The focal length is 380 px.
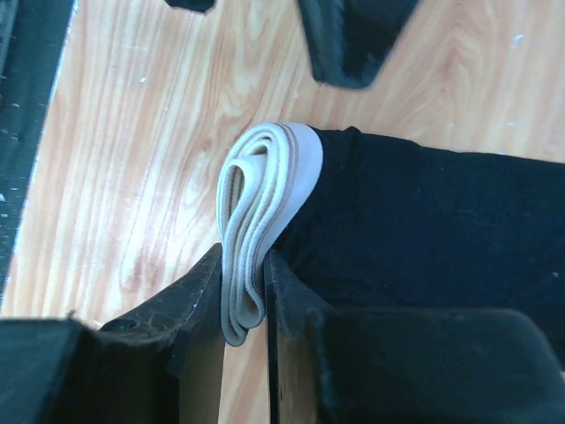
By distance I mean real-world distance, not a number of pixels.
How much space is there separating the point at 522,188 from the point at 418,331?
0.177 meters

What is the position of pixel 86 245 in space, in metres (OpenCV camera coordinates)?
(-0.092, 0.016, 0.172)

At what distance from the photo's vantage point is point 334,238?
0.578 ft

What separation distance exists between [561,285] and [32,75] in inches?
10.82

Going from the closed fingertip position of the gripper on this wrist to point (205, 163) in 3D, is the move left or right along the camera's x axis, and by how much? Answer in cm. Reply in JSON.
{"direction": "left", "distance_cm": 2.2}

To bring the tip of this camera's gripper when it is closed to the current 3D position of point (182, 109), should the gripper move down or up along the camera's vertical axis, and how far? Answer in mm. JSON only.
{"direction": "up", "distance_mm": 64}

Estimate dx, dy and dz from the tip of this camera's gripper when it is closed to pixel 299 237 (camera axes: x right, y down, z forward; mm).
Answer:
(22, -6, 25)

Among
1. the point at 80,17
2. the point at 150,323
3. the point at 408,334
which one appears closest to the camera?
the point at 408,334

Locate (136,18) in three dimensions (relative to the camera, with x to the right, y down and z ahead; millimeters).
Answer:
(-66, -87, 166)

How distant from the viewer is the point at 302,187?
0.118 meters

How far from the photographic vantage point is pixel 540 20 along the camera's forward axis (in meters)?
0.179

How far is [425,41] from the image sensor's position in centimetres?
17.6

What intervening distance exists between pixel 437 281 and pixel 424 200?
1.52 inches

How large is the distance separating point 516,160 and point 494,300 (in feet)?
0.218

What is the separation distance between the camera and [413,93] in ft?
0.583

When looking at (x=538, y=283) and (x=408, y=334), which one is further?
(x=538, y=283)

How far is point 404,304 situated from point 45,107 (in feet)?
0.663

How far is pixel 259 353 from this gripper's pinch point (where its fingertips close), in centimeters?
6.2

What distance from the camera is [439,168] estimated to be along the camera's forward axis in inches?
7.00

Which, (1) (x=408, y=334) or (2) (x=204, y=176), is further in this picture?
(2) (x=204, y=176)

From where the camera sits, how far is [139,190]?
0.565 ft

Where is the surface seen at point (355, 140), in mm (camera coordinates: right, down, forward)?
(33, -33, 174)

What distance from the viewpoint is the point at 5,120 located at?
0.184 meters

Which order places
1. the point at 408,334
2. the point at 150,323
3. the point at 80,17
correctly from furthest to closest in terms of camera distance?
the point at 80,17 > the point at 150,323 > the point at 408,334

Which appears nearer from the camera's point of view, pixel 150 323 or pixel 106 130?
pixel 150 323

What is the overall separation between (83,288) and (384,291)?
142 mm

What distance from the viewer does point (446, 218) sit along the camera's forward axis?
0.178m
